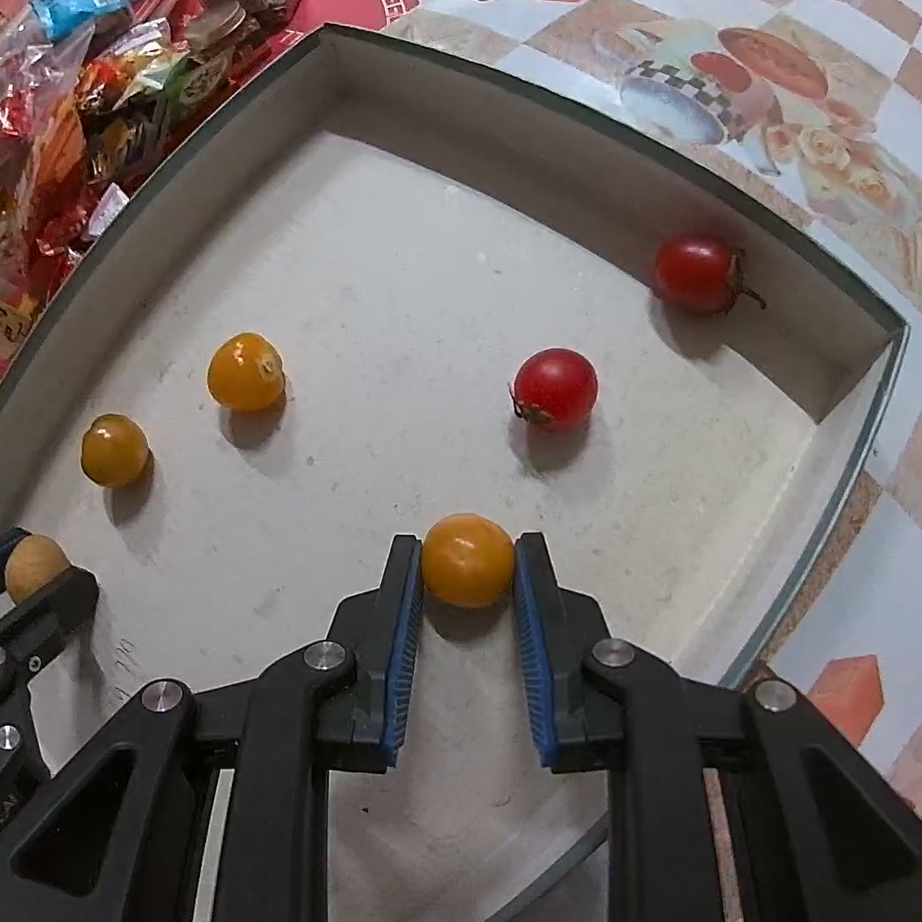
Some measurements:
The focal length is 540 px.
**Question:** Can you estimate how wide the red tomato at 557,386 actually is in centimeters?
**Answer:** The width across the red tomato at 557,386 works out to 2.0 centimetres.

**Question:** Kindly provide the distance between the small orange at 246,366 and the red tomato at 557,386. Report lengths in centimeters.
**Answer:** The segment joining the small orange at 246,366 and the red tomato at 557,386 has a length of 8.0 centimetres.

